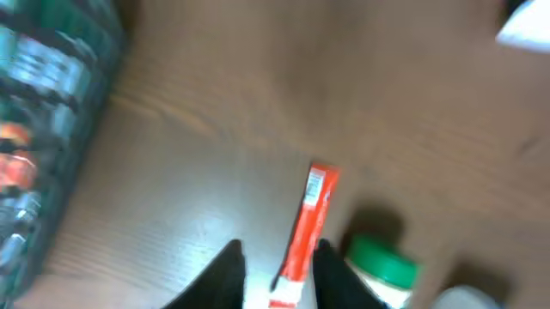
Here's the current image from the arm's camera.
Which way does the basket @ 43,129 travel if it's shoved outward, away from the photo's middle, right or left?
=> left
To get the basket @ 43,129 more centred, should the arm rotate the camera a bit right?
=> no
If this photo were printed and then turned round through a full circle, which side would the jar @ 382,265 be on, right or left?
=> right
